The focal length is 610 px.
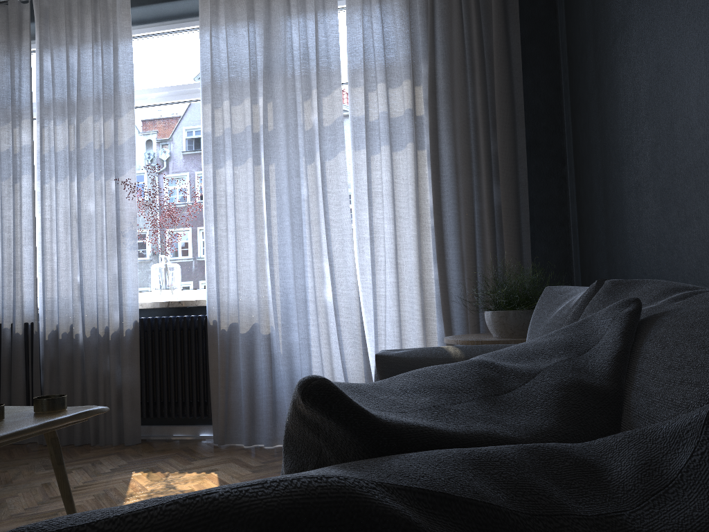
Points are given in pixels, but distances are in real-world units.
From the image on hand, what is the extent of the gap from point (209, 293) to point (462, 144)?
1647 mm

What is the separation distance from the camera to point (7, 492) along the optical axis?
2.73 m

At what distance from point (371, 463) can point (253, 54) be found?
3.46 m

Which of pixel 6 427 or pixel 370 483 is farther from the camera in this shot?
pixel 6 427

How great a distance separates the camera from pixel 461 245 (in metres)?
3.28

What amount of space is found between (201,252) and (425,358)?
227cm

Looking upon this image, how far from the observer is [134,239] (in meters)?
3.67

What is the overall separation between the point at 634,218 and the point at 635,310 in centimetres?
145

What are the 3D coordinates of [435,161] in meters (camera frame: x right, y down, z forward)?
(0.43, -0.61, 3.28)

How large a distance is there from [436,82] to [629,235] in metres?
1.57

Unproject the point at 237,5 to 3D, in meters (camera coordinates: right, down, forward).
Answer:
(-0.69, -1.58, 3.59)

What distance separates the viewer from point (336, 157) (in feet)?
11.2

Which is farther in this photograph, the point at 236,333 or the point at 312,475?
the point at 236,333

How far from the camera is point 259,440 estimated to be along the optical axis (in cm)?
345

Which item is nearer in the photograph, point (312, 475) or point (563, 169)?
point (312, 475)

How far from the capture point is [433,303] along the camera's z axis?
325 centimetres

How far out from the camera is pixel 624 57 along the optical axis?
206 centimetres

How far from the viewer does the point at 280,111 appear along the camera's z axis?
3.51 m

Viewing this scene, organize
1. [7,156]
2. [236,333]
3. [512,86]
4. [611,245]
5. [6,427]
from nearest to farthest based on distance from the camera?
[6,427] → [611,245] → [512,86] → [236,333] → [7,156]

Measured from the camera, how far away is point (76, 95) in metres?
3.77

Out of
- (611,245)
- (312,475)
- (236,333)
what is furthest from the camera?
(236,333)

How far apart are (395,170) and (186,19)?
1.88 m

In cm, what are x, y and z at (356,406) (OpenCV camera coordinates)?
(0, 10, 45)
